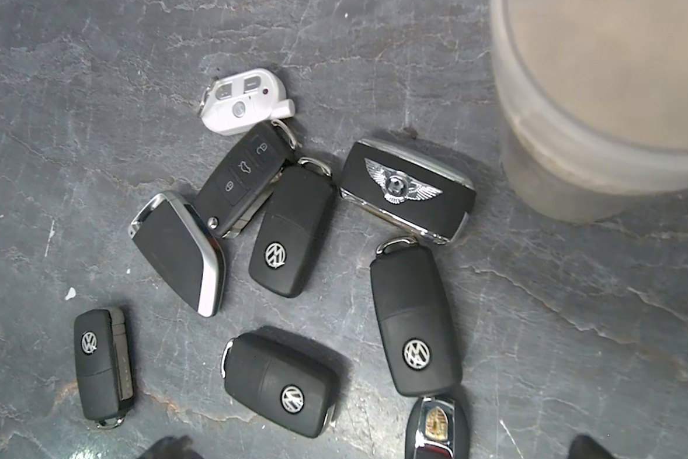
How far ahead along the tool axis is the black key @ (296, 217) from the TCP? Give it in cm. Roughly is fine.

12cm

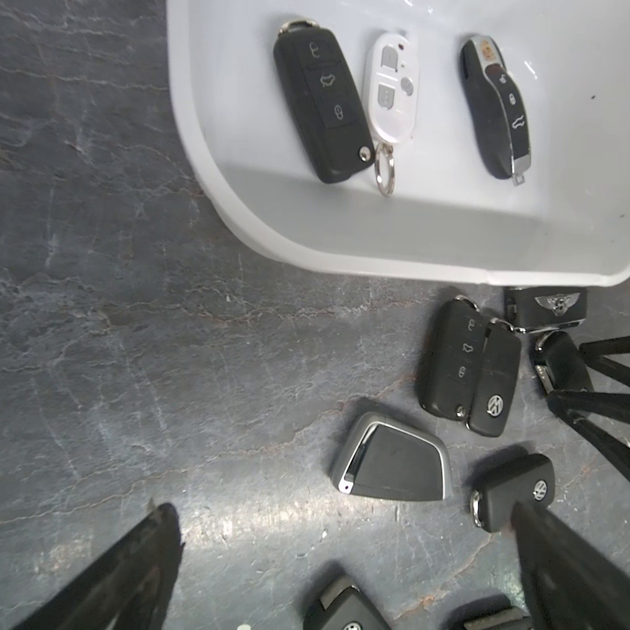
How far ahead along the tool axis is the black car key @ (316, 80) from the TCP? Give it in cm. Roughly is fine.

13cm

